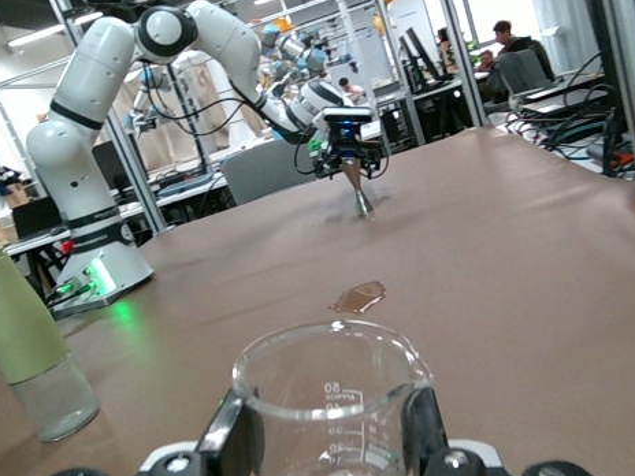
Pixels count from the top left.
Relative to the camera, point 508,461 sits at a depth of 364 mm.
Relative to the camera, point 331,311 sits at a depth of 725 mm.
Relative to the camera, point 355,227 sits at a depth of 1087 mm.
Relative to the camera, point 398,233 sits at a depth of 944 mm.
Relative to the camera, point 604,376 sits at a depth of 405 mm.
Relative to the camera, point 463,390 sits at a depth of 459 mm.
